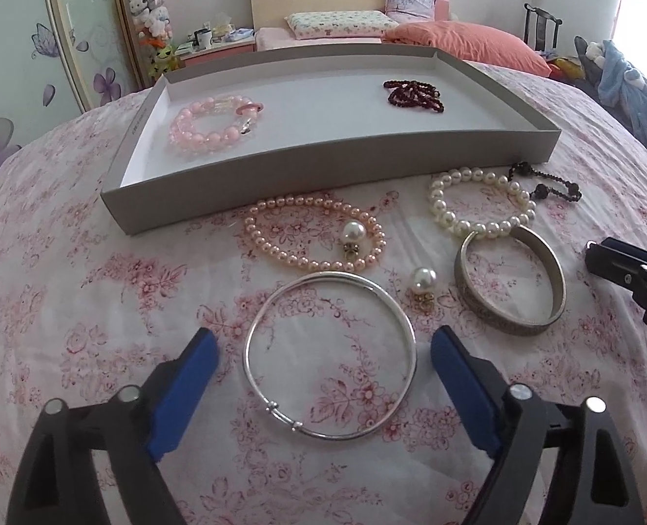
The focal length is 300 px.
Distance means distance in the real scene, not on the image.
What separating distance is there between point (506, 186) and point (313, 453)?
7.49 inches

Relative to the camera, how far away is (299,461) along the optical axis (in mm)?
91

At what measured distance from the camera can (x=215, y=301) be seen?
0.129 m

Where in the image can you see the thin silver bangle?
(331, 355)

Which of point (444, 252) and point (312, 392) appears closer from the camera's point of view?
point (312, 392)

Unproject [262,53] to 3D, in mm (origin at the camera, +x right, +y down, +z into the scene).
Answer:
(-64, -219, 255)

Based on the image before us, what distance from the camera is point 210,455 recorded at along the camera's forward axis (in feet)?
0.297

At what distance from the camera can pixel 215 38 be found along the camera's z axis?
1.409 metres

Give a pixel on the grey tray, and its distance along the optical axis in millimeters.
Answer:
(326, 179), 160 millimeters

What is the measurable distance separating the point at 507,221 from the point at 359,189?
0.089 meters

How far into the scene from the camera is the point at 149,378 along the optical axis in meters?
0.074

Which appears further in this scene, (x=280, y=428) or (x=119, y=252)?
(x=119, y=252)

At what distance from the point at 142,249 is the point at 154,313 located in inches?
1.73

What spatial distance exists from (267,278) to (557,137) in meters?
0.243

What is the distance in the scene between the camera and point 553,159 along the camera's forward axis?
0.203 metres

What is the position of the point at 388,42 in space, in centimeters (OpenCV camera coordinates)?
(32.9, -111.3, 119.3)

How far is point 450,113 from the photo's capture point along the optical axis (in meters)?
0.230

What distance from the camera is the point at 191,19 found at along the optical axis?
1.365 meters

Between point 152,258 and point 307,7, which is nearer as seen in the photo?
point 152,258
